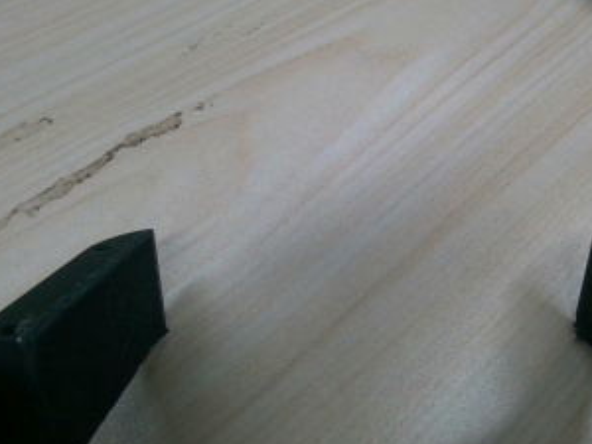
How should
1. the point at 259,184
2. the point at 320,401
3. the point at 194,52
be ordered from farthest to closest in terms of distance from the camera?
the point at 194,52 > the point at 259,184 > the point at 320,401

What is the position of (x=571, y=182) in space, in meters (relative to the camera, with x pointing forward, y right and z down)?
(0.109, 0.074, -0.011)

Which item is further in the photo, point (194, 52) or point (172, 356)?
point (194, 52)

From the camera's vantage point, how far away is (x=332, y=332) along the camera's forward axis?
9.7 centimetres

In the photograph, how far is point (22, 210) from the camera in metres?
0.117

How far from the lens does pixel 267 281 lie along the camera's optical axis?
104 mm

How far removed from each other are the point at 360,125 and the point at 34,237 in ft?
0.296

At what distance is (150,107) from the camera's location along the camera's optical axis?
0.130m

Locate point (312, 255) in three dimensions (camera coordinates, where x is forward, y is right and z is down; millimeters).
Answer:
(105, 4, 8)

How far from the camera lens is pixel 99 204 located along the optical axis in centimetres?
11.6

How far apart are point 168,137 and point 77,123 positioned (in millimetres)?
28

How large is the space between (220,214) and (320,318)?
0.038 meters

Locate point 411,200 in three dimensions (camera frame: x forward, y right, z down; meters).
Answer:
(0.110, 0.030, -0.006)

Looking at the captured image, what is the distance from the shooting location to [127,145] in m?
0.124

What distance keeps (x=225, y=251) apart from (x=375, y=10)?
0.319 feet

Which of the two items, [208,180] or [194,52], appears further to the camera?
[194,52]

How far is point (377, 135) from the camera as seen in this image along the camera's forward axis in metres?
0.120

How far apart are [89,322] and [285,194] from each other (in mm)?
59

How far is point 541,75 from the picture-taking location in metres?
0.125

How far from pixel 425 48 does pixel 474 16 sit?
0.024 metres

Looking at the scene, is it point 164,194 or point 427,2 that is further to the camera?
point 427,2

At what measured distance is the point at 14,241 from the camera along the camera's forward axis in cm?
11.3

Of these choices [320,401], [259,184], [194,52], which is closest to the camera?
[320,401]
